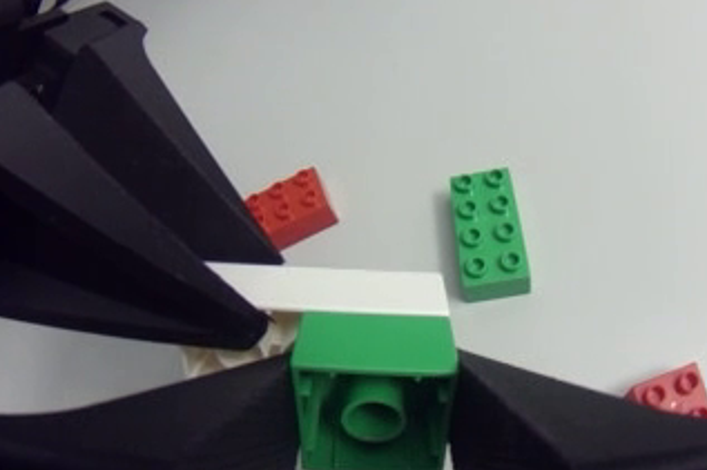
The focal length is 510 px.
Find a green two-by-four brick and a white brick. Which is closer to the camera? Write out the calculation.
Green two-by-four brick: at (489, 235), depth ≈ 23.6 cm
White brick: at (337, 290), depth ≈ 11.8 cm
Compare the depths: 11.8 < 23.6
Closer: white brick
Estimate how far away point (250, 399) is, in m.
0.069
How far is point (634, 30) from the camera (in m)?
0.309
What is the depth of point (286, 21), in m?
0.423
